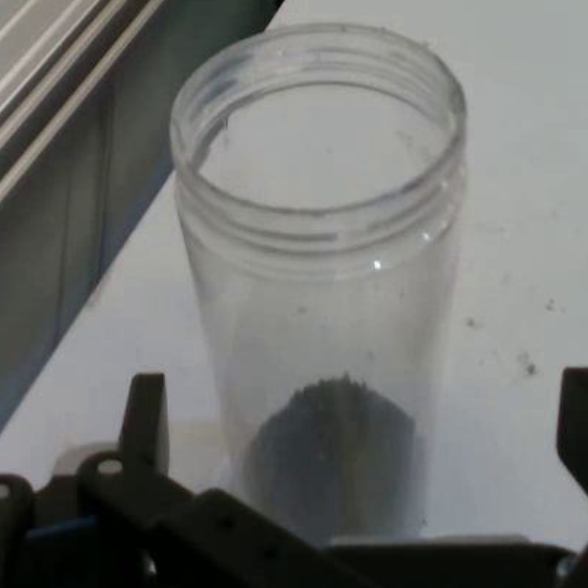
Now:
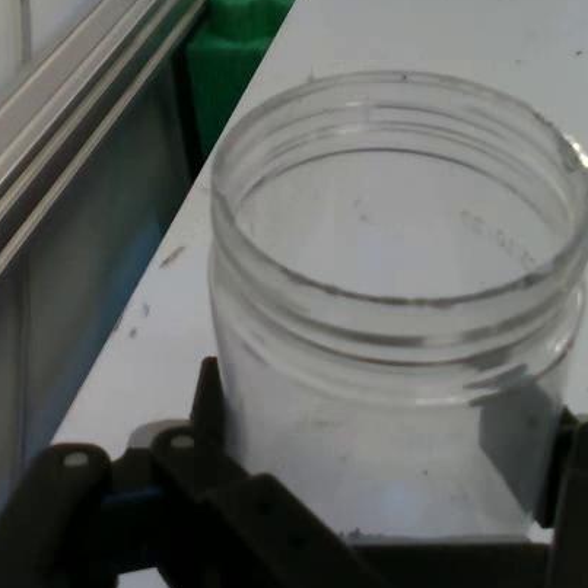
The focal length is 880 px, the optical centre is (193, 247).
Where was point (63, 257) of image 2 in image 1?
[146, 82]
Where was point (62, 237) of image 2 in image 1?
[146, 62]
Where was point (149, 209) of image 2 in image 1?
[233, 39]
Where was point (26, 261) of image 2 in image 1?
[111, 84]
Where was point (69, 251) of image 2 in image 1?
[152, 76]
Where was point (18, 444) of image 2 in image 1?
[96, 251]
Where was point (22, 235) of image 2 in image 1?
[108, 59]
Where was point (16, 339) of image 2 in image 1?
[99, 156]
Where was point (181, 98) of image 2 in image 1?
out of view
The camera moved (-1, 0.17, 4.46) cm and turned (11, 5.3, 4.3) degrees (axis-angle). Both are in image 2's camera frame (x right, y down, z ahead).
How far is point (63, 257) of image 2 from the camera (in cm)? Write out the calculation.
Match in image 1: (146, 82)
Lens distortion: small
Corrected for the turn = (146, 82) rotated by (-11, -5.3, -4.3) degrees = (59, 259)
Parallax in x = 59 − 63 = -4 px, too small to triangulate
Estimated depth ≈ 79.5 cm
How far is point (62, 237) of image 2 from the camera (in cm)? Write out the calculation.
Match in image 1: (146, 62)
Lens distortion: small
Corrected for the turn = (146, 62) rotated by (-11, -5.3, -4.3) degrees = (58, 240)
Parallax in x = 58 − 62 = -4 px, too small to triangulate
Estimated depth ≈ 78.5 cm
